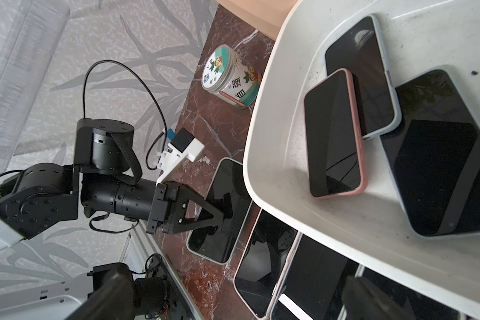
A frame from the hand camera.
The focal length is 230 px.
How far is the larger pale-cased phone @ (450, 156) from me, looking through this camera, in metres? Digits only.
0.199
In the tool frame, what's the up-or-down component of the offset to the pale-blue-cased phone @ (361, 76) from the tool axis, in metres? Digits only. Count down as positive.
-0.048
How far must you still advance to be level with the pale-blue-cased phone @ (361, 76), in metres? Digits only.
0.218
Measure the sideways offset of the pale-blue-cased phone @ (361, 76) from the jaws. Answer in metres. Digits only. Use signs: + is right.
0.146
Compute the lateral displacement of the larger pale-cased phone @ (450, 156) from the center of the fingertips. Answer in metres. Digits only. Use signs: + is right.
0.188
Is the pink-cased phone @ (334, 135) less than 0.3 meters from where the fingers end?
Yes
